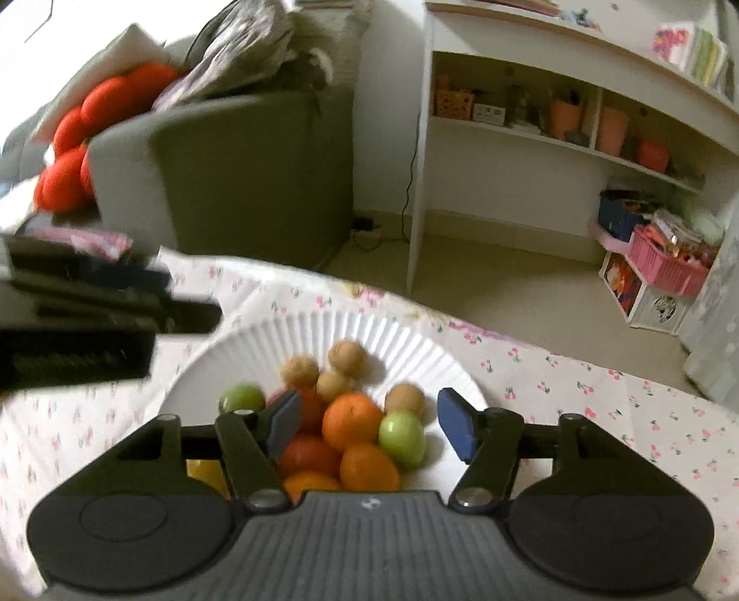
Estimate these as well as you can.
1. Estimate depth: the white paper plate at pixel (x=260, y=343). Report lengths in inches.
Maybe 10.1 in.
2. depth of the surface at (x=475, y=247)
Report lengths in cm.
Approximately 118.6 cm.
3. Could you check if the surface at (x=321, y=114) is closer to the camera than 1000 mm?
Yes.
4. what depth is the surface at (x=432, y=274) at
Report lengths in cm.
Somewhere near 103.9 cm.
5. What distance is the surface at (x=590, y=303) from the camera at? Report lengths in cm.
95.6 cm, roughly.
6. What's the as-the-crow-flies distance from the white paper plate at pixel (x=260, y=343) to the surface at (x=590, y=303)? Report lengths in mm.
About 1051 mm.
